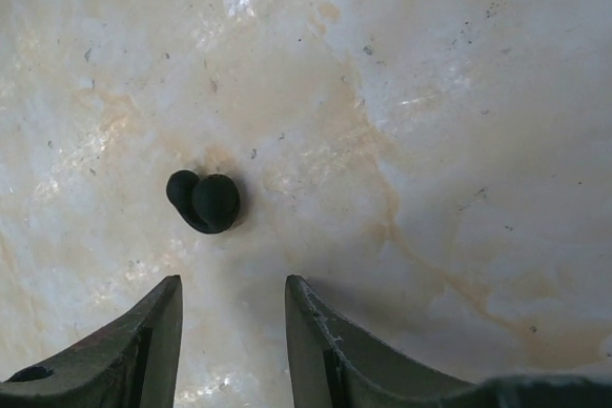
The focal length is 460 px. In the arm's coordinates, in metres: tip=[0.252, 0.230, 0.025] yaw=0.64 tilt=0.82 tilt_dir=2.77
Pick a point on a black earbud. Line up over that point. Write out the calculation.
Black earbud: pixel (204, 199)
Going straight down, the gripper lands at: (252, 275)
Offset right in the image ~ -0.012 m
Offset up in the image ~ 0.028 m
Image right, in the arm's axes = (cos(yaw), sin(yaw)) = (cos(0.64), sin(0.64)) = (0.802, 0.597)
Image up, in the arm's axes = (-sin(yaw), cos(yaw)) = (-0.597, 0.802)
Move = offset right * image right + offset up * image up = -0.012 * (0.802, 0.597) + 0.028 * (-0.597, 0.802) = (-0.026, 0.015) m
Target = tip + move = (0.252, 0.230) + (-0.026, 0.015) = (0.226, 0.245) m
Distance to move = sqrt((-0.026)**2 + 0.015**2) = 0.030 m
Already lined up (within 0.02 m)? 0.030 >= 0.02, so no
